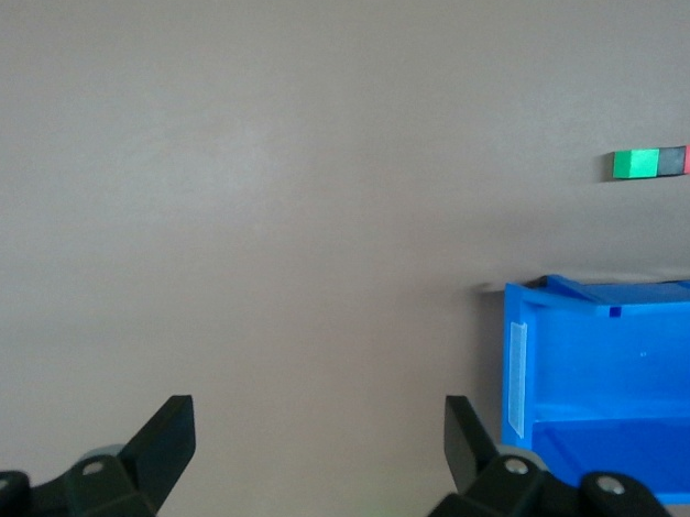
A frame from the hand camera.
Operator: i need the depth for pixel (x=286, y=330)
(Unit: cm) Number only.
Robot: 61.9
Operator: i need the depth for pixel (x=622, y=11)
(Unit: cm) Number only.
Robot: 53.7
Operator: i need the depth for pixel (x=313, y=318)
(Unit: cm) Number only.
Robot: 61.5
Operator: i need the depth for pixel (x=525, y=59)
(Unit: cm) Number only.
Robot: 55.0
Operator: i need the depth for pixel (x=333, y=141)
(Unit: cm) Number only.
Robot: 57.5
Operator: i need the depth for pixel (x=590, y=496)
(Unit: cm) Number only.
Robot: 9.3
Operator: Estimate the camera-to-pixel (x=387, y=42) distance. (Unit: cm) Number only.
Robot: 55.2
